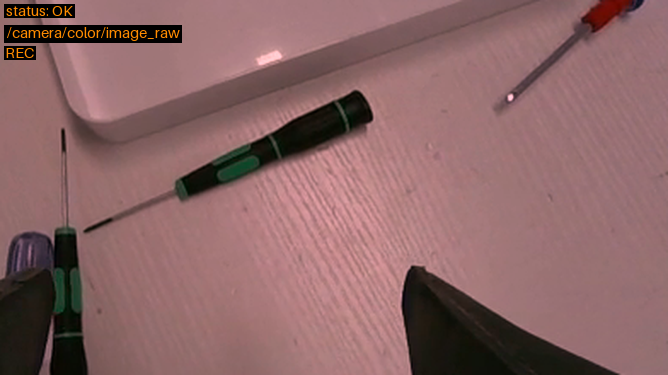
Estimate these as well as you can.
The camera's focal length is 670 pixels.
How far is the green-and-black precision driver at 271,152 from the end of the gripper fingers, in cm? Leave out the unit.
17.2
